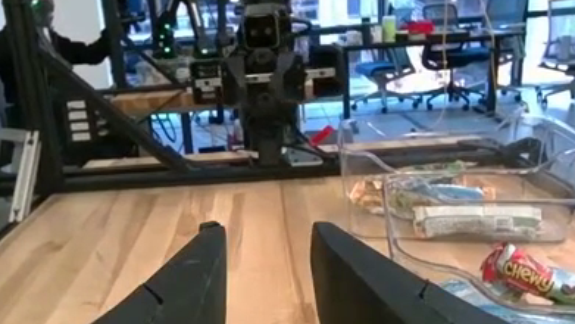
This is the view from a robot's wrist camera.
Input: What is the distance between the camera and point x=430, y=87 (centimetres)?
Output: 459.3
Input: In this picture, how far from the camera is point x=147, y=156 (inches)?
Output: 36.9
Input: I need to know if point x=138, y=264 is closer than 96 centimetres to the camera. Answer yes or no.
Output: yes
